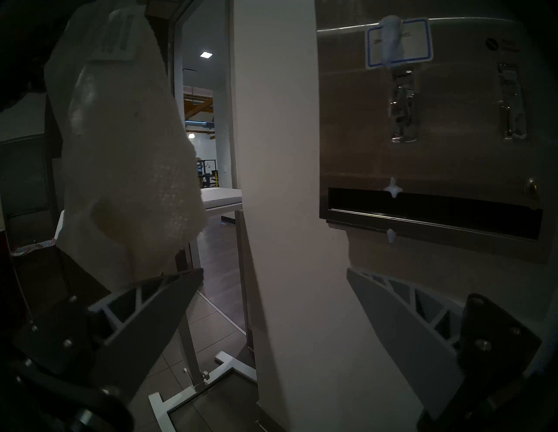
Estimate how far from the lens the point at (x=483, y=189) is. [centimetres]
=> Its depth is about 19 cm.
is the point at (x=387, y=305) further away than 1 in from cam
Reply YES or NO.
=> YES
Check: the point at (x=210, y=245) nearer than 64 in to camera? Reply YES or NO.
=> NO
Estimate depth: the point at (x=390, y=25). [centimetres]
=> 21 cm from the camera.
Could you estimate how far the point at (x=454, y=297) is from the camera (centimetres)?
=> It's roughly 26 cm from the lens.
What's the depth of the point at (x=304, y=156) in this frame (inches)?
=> 17 in or so.
